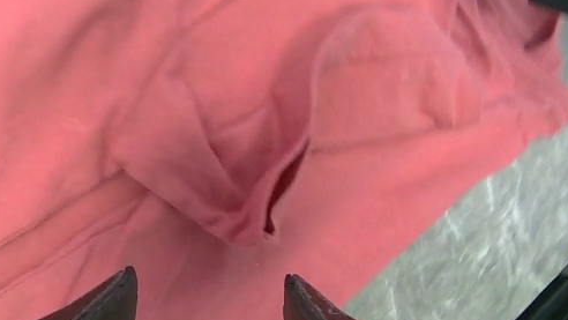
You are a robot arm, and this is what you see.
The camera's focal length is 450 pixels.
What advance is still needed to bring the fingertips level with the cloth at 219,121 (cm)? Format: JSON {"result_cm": 9.5}
